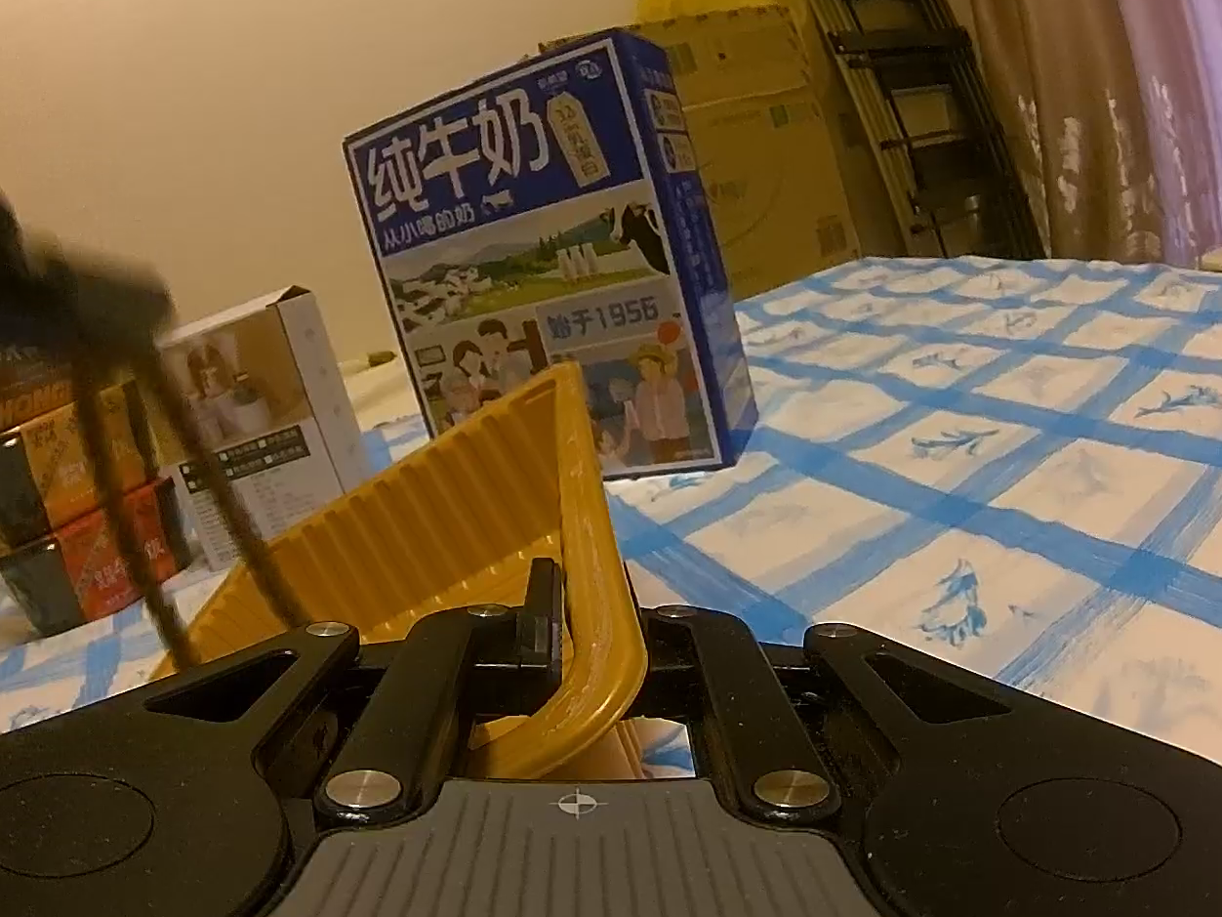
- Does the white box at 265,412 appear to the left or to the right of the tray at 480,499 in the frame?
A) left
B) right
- A)
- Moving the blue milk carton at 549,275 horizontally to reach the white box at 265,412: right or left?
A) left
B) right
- A)
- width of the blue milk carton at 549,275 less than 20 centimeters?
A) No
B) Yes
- A)
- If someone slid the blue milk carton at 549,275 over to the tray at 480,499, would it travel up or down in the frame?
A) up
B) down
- B)
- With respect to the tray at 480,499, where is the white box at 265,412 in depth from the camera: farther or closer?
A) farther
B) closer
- A)
